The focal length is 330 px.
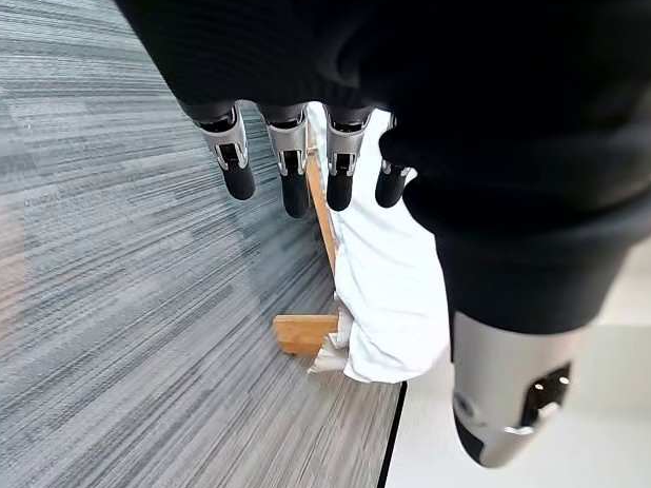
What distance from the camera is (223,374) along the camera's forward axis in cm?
86.1

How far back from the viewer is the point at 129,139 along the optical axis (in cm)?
70.7

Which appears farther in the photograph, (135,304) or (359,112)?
(135,304)

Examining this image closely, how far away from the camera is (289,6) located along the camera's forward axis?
63 millimetres

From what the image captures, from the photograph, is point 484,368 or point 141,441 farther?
point 141,441

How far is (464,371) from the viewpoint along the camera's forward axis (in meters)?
0.086

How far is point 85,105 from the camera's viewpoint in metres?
0.641

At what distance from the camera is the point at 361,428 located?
1558 mm

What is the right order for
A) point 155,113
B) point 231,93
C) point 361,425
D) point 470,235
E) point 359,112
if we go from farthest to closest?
1. point 361,425
2. point 155,113
3. point 359,112
4. point 231,93
5. point 470,235

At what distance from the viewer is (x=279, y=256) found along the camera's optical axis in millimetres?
1107

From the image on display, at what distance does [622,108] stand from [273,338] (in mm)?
1068

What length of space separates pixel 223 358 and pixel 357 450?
997 millimetres

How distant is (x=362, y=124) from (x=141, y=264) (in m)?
0.704

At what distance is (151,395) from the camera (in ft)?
2.269

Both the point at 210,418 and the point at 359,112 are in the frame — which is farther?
the point at 210,418

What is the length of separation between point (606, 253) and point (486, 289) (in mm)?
22

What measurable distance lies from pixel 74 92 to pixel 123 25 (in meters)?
0.204

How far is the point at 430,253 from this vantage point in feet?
2.589

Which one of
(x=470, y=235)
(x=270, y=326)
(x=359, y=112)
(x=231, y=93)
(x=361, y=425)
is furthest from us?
(x=361, y=425)

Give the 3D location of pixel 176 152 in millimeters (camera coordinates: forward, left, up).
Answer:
(802, 351, 215)

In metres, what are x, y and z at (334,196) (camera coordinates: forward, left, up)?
(0.172, -0.005, 0.024)

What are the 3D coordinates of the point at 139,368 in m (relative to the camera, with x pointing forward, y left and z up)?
(0.678, 0.380, -0.255)

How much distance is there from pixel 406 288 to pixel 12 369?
0.761 meters
